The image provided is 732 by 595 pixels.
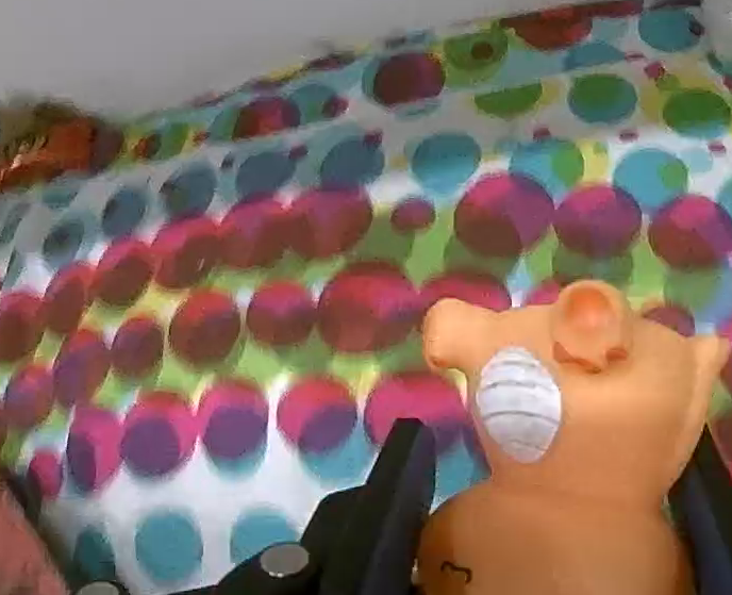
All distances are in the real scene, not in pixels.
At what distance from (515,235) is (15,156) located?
0.239 metres

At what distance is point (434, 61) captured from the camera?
0.770ft

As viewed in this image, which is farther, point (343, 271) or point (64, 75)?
point (64, 75)

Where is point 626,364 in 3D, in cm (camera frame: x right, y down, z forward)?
(4.1, 1.1, 9.9)

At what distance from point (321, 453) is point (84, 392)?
0.327 feet

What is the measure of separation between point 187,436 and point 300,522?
0.049m

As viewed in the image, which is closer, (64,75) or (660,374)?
(660,374)

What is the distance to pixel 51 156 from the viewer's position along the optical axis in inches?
10.94

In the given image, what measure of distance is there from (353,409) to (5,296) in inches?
6.88

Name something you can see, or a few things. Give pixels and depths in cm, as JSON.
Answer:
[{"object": "snack wrapper", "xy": [36, 153], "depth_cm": 27.8}, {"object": "orange rubber animal toy", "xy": [569, 546], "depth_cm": 8.8}]

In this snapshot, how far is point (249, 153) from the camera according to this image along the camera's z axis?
0.246 meters

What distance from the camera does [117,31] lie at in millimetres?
245

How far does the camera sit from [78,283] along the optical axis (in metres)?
0.249

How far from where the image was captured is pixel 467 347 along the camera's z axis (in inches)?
4.28

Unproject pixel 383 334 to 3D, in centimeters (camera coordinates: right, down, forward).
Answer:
(0.5, 1.1, 19.5)

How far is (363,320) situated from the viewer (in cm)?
19.9

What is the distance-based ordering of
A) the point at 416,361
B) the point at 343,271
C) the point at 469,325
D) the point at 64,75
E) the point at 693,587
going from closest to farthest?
1. the point at 693,587
2. the point at 469,325
3. the point at 416,361
4. the point at 343,271
5. the point at 64,75

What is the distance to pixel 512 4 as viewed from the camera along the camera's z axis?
230 millimetres
